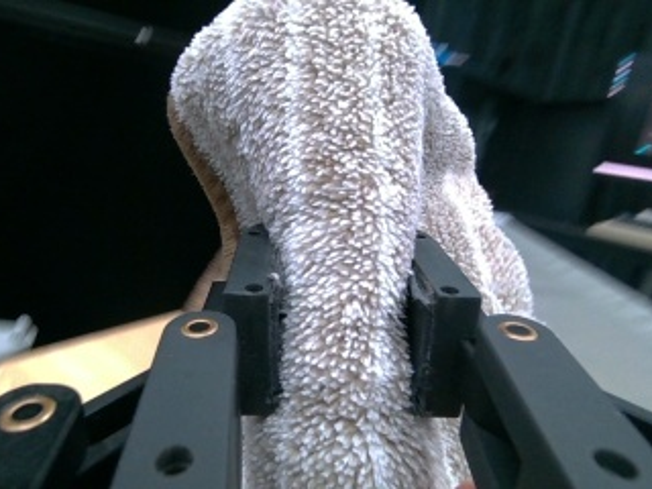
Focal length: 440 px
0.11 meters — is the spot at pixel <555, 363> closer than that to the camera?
yes

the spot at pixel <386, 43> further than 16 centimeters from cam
no

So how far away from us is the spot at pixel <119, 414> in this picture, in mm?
67 millimeters

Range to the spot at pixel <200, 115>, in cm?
9.6 centimeters

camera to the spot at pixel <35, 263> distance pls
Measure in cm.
96.0 centimeters

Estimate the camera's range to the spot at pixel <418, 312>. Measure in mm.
81 millimeters

